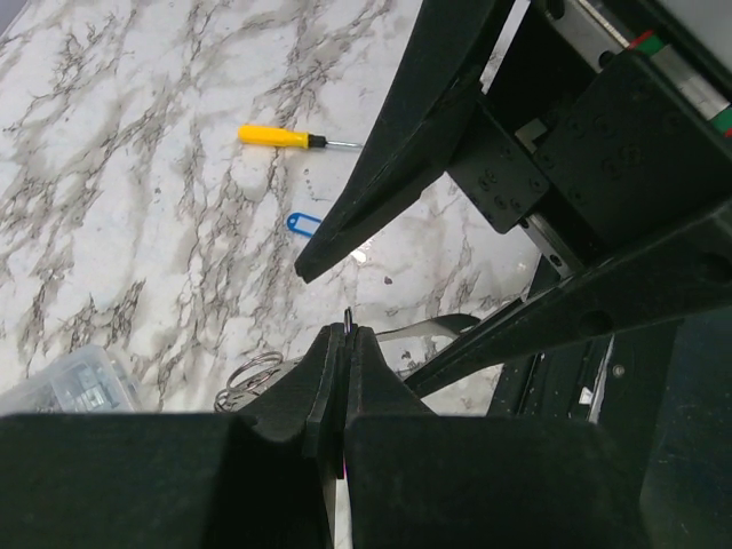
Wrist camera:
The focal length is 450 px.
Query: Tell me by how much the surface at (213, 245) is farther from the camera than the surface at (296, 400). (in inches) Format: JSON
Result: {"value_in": 15.6}
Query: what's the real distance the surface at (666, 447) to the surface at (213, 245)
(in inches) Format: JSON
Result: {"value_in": 19.5}
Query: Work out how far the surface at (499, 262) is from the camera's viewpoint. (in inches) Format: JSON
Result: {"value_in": 18.7}
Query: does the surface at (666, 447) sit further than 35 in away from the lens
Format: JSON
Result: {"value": false}
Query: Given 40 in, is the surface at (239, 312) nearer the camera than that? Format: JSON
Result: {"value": true}
